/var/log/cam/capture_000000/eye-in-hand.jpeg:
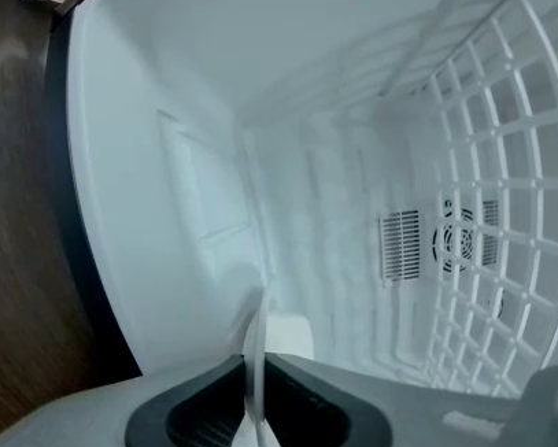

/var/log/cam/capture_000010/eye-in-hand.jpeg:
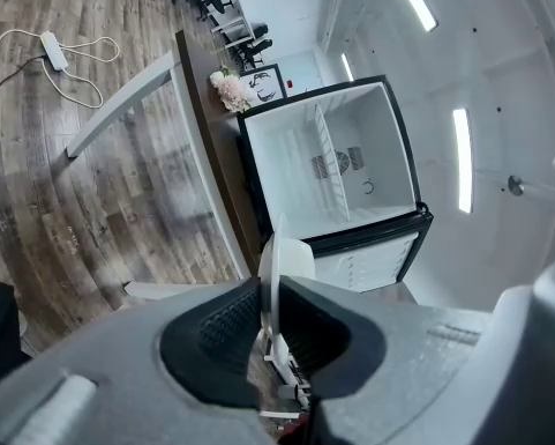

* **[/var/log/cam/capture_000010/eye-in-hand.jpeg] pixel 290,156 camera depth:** 0.638 m
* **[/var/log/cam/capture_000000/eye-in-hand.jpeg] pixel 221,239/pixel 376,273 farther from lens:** Pixel 376,273
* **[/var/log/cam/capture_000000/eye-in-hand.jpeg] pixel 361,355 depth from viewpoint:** 0.263 m
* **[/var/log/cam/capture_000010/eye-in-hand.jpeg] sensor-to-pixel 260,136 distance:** 0.537 m
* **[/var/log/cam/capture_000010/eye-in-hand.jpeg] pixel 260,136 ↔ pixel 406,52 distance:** 4.117 m
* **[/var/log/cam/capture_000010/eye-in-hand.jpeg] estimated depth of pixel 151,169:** 0.951 m
